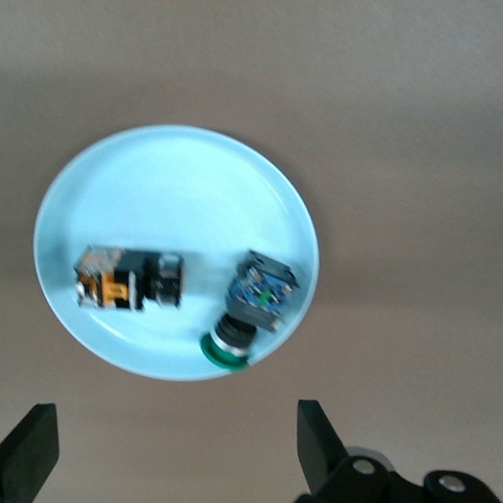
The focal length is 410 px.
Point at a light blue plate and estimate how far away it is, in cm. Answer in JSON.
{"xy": [182, 189], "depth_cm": 25.9}
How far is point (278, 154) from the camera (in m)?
0.250
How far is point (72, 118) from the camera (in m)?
0.244
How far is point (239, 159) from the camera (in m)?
0.246
